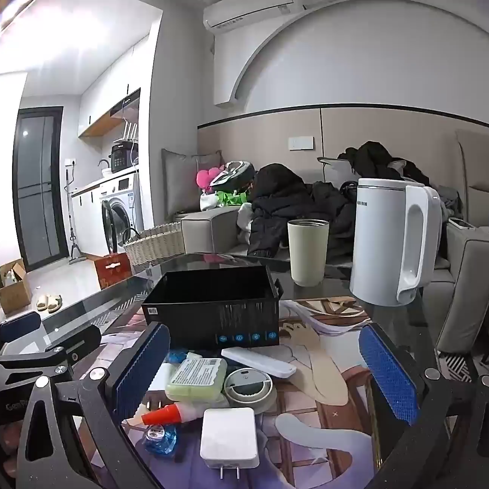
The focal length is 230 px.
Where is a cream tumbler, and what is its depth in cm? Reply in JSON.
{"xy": [307, 235], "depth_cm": 43.5}
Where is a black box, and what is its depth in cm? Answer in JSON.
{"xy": [217, 308], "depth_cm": 27.4}
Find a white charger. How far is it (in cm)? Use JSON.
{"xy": [227, 445], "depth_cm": 13.9}
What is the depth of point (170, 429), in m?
0.163
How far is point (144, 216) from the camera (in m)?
1.490
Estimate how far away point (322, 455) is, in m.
0.141
